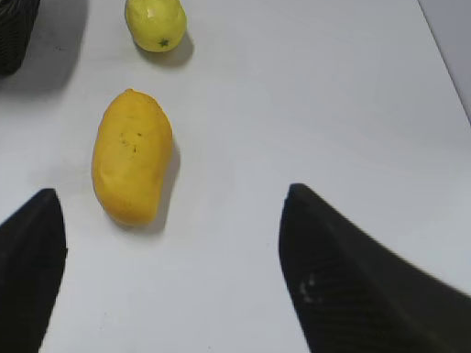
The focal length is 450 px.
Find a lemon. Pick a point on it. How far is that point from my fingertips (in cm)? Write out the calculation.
Where the fingertips would meet: at (175, 225), depth ~ 12.1 cm
Lemon: at (154, 16), depth ~ 40.2 cm
Ahead = object depth - fingertip depth = 40.2 - 12.1 = 28.1 cm
Right of the fingertips ~ -2.2 cm
Down from the fingertips ~ -12.7 cm
Total distance = sqrt(ahead**2 + right**2 + down**2) = sqrt(28.1**2 + (-2.2)**2 + (-12.7)**2) = 30.9 cm
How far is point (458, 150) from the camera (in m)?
0.379
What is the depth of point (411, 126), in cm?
39.3
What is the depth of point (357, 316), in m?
0.076
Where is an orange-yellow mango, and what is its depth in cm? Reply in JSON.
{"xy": [131, 155], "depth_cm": 31.5}
